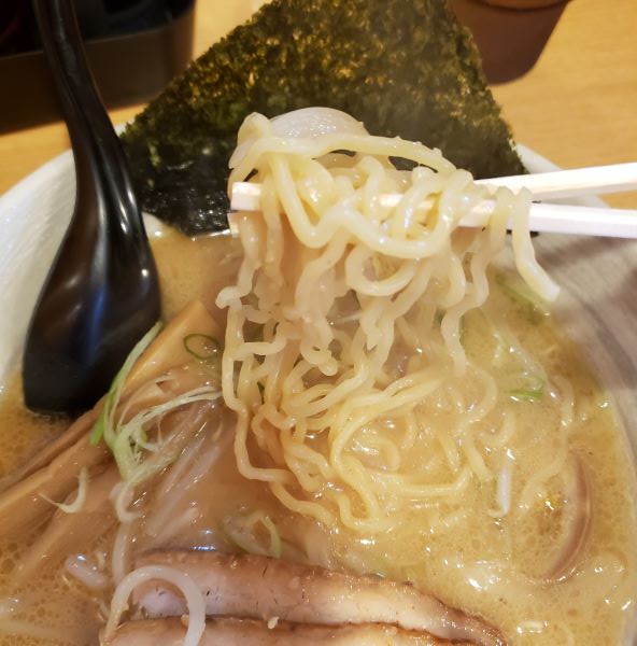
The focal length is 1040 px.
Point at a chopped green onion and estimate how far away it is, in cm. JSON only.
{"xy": [133, 429], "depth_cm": 28.0}
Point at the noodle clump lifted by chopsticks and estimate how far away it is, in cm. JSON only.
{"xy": [356, 316], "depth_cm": 28.2}
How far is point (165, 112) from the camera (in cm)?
32.0
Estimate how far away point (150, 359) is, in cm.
29.4
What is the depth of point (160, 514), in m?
0.28
